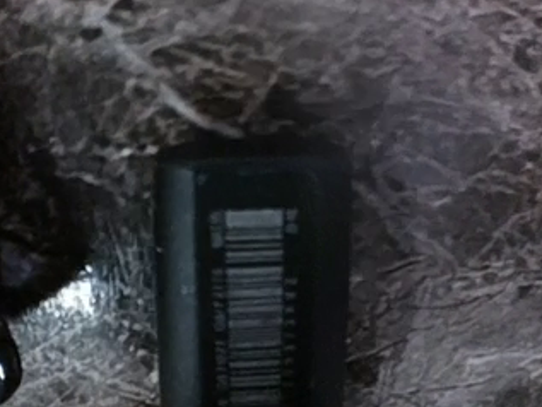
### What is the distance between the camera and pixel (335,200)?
In this image, the depth of pixel (335,200) is roughly 7.1 centimeters.

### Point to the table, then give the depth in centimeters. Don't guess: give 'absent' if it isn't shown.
(438,35), 7.3 centimeters

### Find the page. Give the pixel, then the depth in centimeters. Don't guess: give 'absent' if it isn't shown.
absent

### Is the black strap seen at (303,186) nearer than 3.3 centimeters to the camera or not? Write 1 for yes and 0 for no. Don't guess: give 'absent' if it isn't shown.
absent

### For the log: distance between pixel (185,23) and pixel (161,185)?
The distance from pixel (185,23) to pixel (161,185) is 2.1 centimeters.

